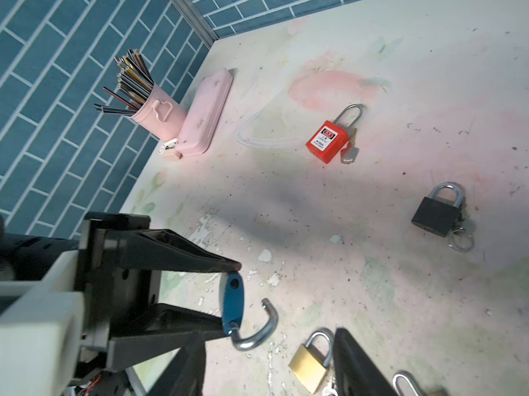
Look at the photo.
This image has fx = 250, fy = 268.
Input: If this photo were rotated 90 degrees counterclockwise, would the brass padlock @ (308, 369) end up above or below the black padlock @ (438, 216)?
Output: below
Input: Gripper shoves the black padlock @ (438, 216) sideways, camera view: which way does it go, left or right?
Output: right
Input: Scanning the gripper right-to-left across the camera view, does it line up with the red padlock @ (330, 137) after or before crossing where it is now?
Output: before
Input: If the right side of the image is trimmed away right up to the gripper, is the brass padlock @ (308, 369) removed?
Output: yes
